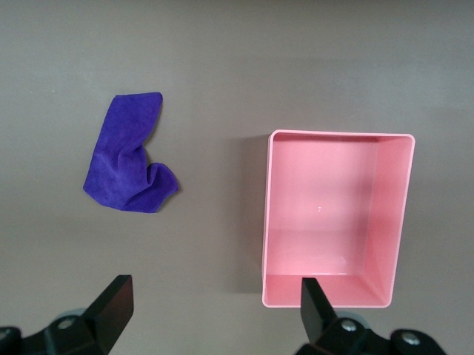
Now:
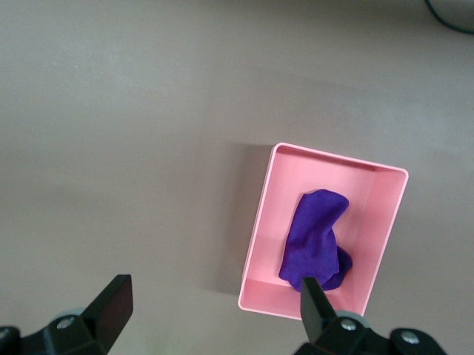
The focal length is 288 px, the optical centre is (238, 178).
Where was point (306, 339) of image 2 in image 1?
on the gripper
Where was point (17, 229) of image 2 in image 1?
[26, 266]
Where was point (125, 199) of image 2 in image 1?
[129, 216]
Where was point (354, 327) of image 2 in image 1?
on the gripper
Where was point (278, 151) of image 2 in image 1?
[276, 140]
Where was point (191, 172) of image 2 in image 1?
[190, 177]
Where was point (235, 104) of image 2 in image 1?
[223, 99]
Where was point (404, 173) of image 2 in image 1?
[409, 138]
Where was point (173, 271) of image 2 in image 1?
[191, 281]
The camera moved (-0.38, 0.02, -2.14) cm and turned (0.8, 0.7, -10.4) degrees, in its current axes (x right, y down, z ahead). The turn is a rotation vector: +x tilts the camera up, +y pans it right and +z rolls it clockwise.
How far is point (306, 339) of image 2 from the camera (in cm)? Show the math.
Match in image 1: it moves with the camera, so can't triangulate
Depth: about 66.7 cm
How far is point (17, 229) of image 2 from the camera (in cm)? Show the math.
Match in image 1: (26, 266)
Lens distortion: small
With the camera's turn undone = (26, 266) rotated by (-0.8, -0.7, 10.4) degrees = (7, 231)
Shift in x = 7 - 17 = -10 px
Pixels from centre = 7 - 238 = -231 px
Depth = (focal length * move right - pixels from centre * move ahead) / shift = (288 * (-0.38) - (-231) * (-2.14)) / (-10) = (-109.44 - 494.34) / (-10) = -603.78 / (-10) = 60.4 cm
